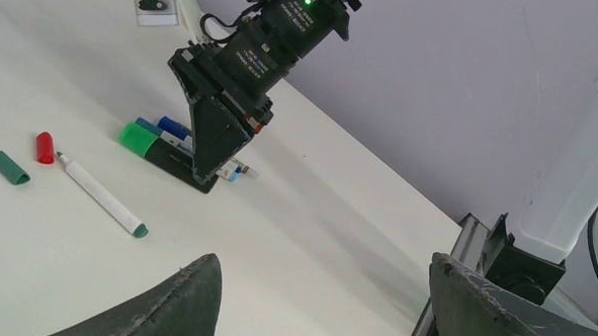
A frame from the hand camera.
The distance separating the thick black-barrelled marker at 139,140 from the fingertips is 36.0 centimetres.
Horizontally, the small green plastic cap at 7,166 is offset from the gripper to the left.
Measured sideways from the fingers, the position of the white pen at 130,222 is 16.8 centimetres left.
